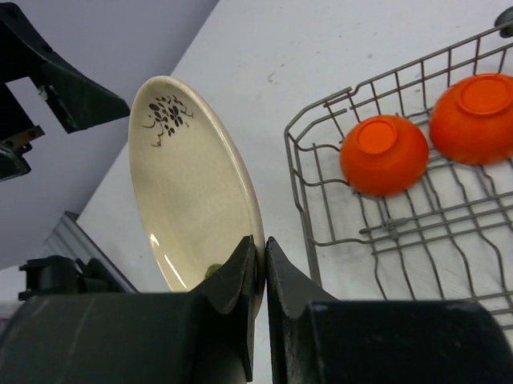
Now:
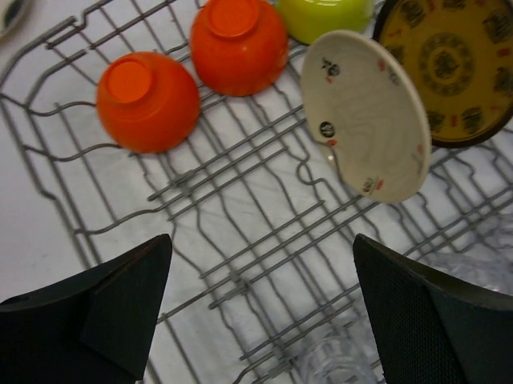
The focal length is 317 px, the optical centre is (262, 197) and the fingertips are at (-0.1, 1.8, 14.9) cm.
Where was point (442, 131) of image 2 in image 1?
out of view
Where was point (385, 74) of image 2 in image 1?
out of view
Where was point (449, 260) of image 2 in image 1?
out of view
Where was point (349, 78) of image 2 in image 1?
out of view
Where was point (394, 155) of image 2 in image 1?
out of view
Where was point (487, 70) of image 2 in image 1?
out of view
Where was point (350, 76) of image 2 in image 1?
out of view
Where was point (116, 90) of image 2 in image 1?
[364, 142]
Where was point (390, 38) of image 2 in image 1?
out of view
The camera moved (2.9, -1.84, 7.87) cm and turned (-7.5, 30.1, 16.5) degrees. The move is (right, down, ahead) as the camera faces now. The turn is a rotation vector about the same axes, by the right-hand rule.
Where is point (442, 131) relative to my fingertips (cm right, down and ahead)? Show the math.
In image 1: out of view, so can't triangulate
Depth ~ 29.5 cm
Right of the camera ~ 17.0 cm
Down from the camera ~ -6.2 cm
From the fingertips = (right, down, depth) - fingertips = (17.0, -6.2, 29.5) - (-0.1, 1.8, 14.9) = (17.1, -8.0, 14.6) cm
Would closing now pinch that exact spot? no
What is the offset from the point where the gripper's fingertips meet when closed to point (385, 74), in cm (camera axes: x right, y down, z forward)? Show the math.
In image 1: out of view, so can't triangulate
Depth ~ 21.7 cm
Right of the camera = (x - centre x) * depth / focal length = (385 - 262) * 21.7 / 317 = 8.4 cm
Down from the camera = (y - centre y) * depth / focal length = (74 - 197) * 21.7 / 317 = -8.4 cm
From the fingertips = (right, down, depth) - fingertips = (8.4, -8.4, 21.7) - (-0.1, 1.8, 14.9) = (8.5, -10.2, 6.8) cm
Would closing now pinch that exact spot? no
